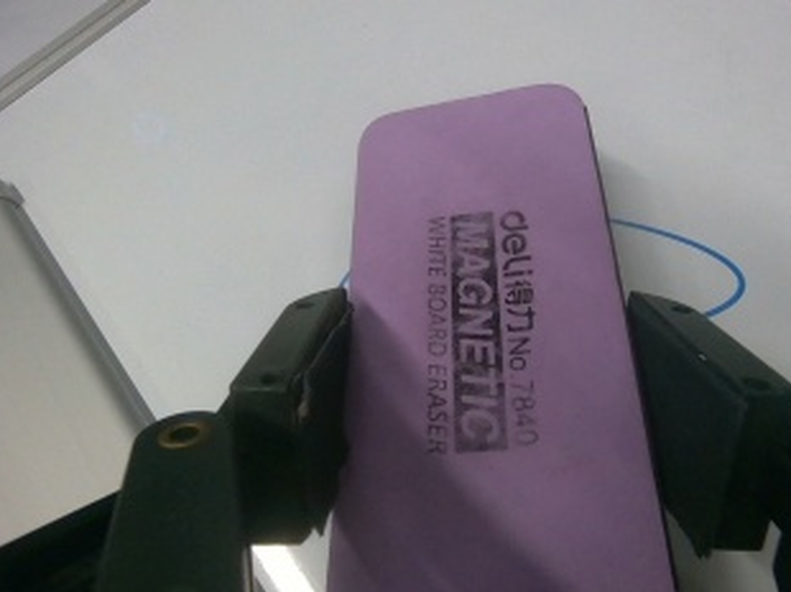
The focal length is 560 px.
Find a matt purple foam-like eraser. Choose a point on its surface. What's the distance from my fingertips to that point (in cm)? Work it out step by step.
Where the fingertips would meet: pixel (474, 338), depth ≈ 11.2 cm
Matt purple foam-like eraser: pixel (496, 514), depth ≈ 7.5 cm
Ahead = object depth - fingertip depth = 7.5 - 11.2 = -3.7 cm
Right of the fingertips ≈ 0.0 cm
Down from the fingertips ≈ 2.2 cm
Straight-line distance = √(ahead² + right² + down²) = √((-3.7)² + 0.0² + 2.2²) = 4.3 cm
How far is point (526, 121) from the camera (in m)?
0.099
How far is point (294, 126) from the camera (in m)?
0.178
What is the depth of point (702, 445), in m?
0.072
